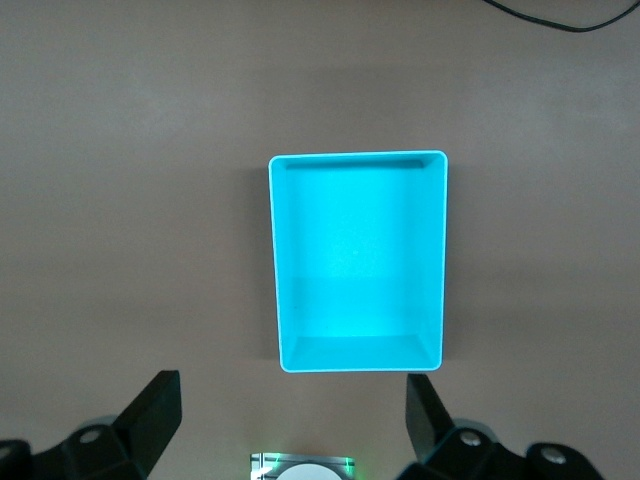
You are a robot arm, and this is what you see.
Q: Where along the depth axis is the spot at (565,396), counting from the camera?
A: Somewhere near 26.5 inches.
Q: Now find how far the spot at (565,396) is from the spot at (37,30).
A: That's roughly 41.5 inches.
Q: Compute the depth of the spot at (37,30) in camera coordinates.
A: Approximately 23.2 inches.
